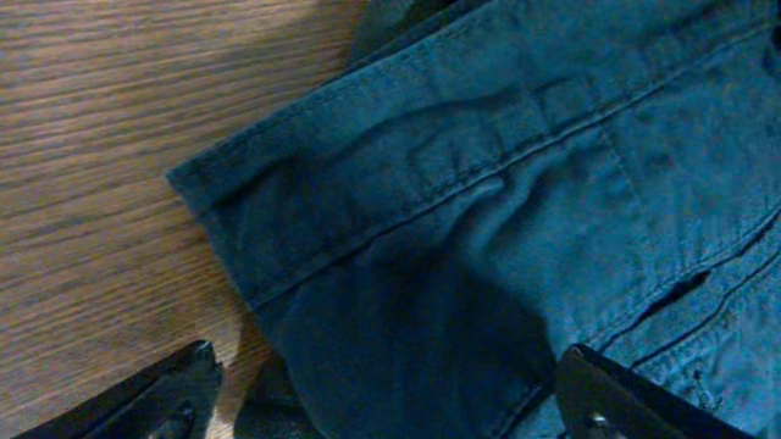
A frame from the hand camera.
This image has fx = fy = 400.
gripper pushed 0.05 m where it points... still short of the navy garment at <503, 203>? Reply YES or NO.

NO

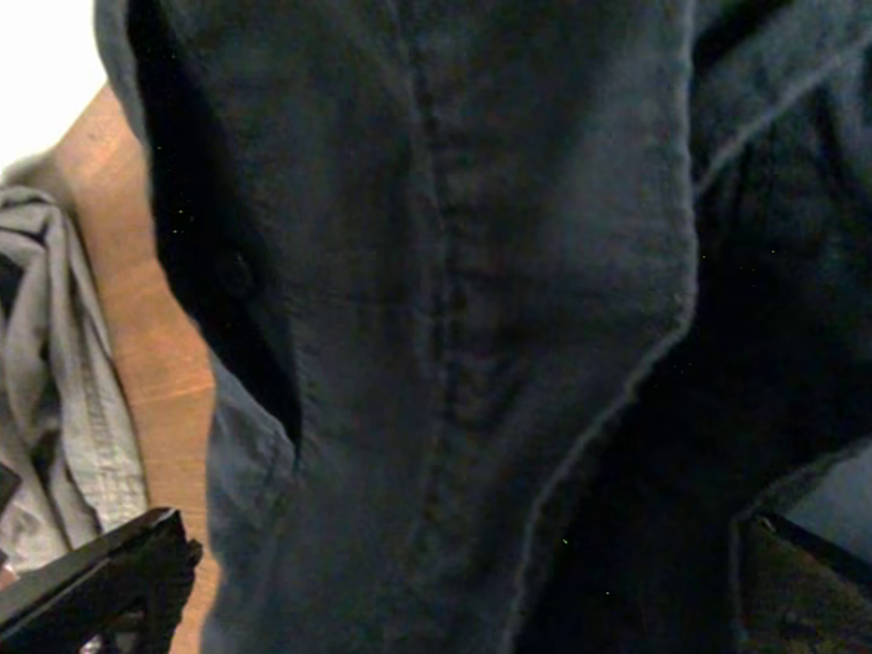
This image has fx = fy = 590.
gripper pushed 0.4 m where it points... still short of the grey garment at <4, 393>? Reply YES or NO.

NO

